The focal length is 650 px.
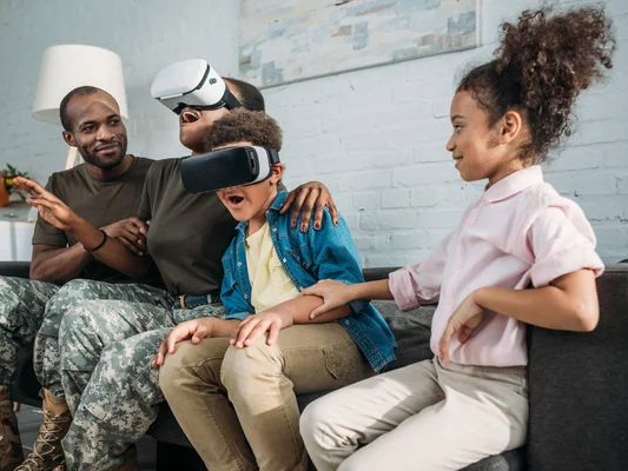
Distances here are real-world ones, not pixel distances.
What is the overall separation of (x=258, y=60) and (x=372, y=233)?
0.83 meters

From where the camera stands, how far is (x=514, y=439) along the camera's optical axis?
893 mm

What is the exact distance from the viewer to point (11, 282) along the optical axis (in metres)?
1.62

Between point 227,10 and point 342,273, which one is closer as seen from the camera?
point 342,273

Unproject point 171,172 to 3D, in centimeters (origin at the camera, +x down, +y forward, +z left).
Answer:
(-16, 167, 37)

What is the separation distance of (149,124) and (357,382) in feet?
6.83

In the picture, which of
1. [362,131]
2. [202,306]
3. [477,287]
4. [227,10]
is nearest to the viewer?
[477,287]

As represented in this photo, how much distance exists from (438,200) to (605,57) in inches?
41.5

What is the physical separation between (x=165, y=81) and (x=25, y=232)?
1608 mm

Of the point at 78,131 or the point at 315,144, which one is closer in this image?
the point at 78,131

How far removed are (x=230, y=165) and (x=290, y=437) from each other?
0.50m

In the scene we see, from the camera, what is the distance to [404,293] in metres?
1.14

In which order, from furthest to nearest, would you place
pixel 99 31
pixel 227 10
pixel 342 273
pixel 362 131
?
pixel 99 31 → pixel 227 10 → pixel 362 131 → pixel 342 273

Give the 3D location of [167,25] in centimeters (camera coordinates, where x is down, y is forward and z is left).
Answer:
(-91, 280, 63)

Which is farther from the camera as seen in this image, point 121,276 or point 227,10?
point 227,10

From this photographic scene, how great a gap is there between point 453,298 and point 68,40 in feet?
9.39

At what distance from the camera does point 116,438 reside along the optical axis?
1269 mm

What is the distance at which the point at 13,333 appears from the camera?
158cm

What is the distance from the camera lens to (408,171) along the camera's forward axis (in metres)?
2.10

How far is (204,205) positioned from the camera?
5.12ft

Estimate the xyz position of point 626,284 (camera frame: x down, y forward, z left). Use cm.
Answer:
(6, 84, -40)

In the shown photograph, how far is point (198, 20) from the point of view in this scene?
2.69 metres

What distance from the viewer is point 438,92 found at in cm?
204
